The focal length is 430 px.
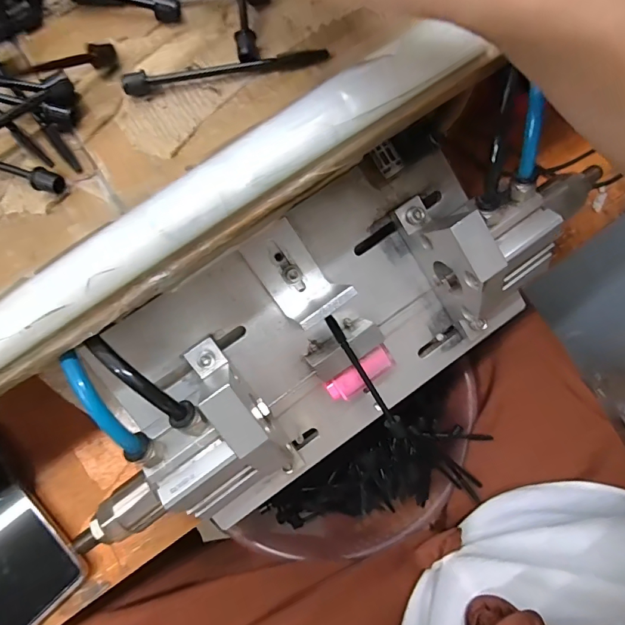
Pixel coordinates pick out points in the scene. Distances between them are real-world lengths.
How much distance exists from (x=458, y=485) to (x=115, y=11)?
503 millimetres

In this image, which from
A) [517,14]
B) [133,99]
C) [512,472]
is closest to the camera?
[517,14]

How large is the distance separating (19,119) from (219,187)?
0.339 feet

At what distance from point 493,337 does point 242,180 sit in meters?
0.395

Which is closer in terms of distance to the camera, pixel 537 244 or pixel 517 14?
pixel 517 14

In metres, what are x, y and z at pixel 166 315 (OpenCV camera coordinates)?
(-0.097, 0.002, 0.285)

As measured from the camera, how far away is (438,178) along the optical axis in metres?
0.304

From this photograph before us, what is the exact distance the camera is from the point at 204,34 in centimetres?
21.7

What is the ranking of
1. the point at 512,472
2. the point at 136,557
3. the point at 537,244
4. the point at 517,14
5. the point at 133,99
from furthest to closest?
the point at 512,472 → the point at 136,557 → the point at 537,244 → the point at 133,99 → the point at 517,14

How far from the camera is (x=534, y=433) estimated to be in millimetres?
451

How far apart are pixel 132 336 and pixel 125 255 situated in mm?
106

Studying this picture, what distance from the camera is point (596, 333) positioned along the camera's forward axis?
0.872 metres

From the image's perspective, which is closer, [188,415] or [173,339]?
[188,415]

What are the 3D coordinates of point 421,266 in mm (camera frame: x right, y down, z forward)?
(78, -33, 306)

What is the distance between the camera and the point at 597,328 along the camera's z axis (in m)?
0.870

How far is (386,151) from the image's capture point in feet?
0.891

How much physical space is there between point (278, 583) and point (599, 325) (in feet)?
2.585

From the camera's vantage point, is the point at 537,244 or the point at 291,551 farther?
the point at 291,551

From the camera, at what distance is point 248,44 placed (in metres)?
0.205

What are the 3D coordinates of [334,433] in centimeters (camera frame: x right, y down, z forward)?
(1.6, 8.7, 30.5)

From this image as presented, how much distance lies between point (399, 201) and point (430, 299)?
73mm

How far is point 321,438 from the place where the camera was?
0.995 ft

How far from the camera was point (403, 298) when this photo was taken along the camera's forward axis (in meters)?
0.305
